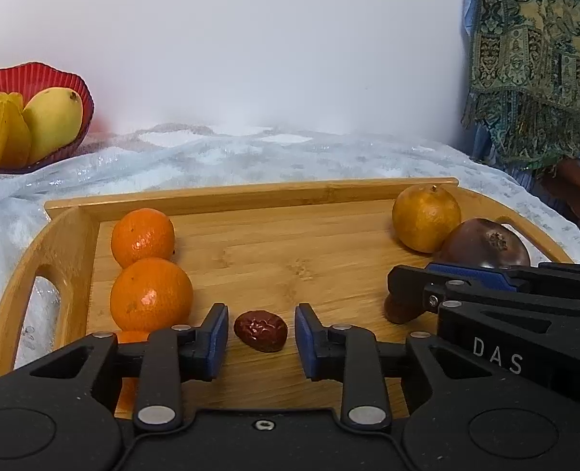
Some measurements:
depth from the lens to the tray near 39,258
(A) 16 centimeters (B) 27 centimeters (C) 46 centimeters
A
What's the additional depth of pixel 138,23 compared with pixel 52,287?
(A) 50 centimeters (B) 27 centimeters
B
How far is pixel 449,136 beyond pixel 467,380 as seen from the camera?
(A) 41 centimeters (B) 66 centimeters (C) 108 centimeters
B
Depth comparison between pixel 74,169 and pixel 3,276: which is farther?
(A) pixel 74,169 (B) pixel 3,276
A
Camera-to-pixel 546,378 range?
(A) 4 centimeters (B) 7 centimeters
B
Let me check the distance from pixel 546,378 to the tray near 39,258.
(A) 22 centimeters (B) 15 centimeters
A
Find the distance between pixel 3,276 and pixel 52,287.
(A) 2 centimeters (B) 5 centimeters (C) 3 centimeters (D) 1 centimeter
B
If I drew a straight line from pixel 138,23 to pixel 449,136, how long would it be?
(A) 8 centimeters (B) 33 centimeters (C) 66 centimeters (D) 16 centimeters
C
